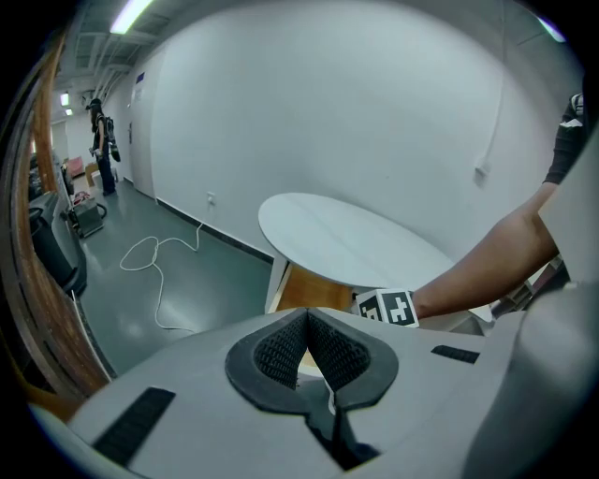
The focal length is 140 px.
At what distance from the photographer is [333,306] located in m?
0.490

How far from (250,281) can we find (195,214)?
0.970 meters

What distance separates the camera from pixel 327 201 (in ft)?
2.276

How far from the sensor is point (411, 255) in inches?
19.48

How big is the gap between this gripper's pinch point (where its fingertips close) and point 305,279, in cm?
43.6

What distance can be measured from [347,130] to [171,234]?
5.853 feet

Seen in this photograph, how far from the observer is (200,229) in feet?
4.461

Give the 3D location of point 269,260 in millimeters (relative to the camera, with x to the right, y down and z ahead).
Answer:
(-308, 213, 1279)

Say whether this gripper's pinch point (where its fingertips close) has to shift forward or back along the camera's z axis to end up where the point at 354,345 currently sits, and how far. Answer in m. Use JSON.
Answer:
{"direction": "back", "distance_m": 0.056}

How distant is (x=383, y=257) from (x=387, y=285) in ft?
0.415

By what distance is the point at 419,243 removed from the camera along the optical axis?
2.110 ft

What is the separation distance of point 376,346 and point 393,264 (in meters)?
0.445

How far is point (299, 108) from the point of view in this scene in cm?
63.8

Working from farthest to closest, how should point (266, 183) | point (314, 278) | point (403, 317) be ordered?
point (266, 183)
point (314, 278)
point (403, 317)

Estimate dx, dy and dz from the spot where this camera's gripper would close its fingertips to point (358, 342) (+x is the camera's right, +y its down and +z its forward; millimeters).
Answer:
(18, -6, -57)

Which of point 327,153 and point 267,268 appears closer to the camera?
point 327,153

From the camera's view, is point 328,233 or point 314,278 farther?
point 314,278

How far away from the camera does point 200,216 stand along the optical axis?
4.224 ft

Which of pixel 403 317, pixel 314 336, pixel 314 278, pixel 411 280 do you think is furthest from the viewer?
pixel 314 278

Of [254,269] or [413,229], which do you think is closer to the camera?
[413,229]

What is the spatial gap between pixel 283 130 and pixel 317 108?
236 millimetres

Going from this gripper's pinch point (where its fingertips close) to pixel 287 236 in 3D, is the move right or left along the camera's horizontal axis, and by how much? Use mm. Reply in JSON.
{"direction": "left", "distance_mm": 46}

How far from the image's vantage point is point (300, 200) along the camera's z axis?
0.599 metres

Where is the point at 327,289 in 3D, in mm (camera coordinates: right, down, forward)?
(94, 198, 514)

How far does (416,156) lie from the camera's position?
0.576 m

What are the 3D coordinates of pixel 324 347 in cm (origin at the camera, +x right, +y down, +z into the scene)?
(1.4, 7.0, 7.6)

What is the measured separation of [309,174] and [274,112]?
44.5 centimetres
